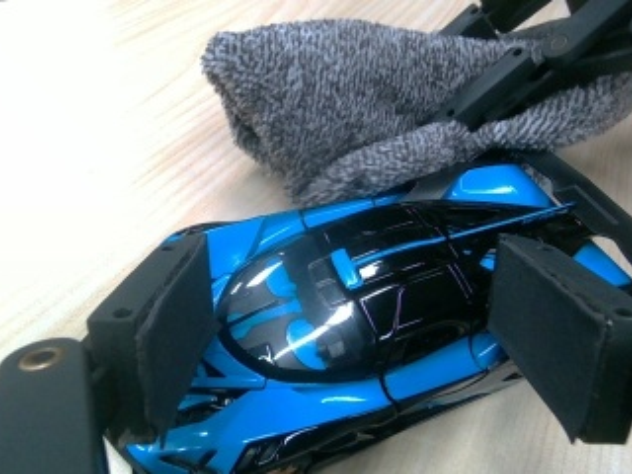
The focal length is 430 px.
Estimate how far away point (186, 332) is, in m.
0.076
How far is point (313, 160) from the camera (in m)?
0.137
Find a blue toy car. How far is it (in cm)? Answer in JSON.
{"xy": [352, 348], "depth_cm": 9.6}
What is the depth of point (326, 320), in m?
0.099
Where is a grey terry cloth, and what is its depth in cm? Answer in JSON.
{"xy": [332, 83], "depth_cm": 12.8}
